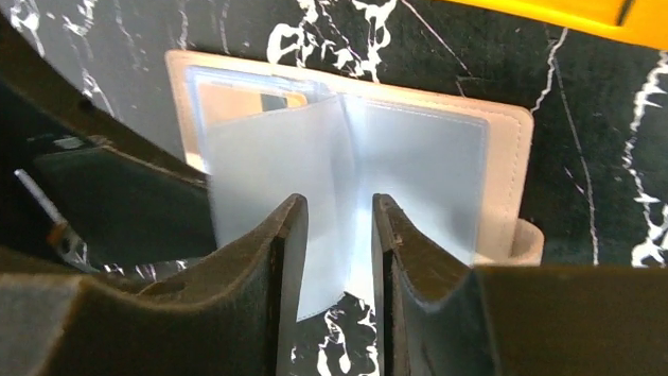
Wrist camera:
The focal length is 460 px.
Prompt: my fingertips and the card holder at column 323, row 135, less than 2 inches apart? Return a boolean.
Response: true

